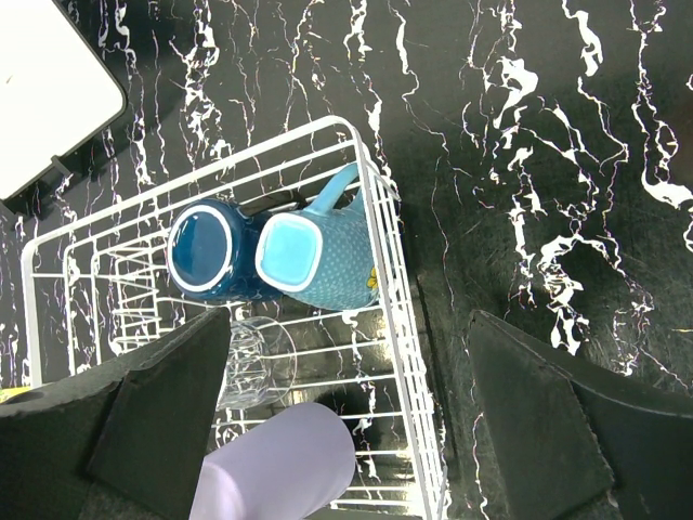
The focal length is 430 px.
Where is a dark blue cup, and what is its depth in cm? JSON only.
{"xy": [212, 238], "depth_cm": 34.0}
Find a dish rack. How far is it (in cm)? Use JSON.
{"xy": [102, 298], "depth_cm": 56.4}
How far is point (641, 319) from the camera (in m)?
0.295
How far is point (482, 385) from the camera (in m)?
0.133
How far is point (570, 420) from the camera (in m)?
0.081
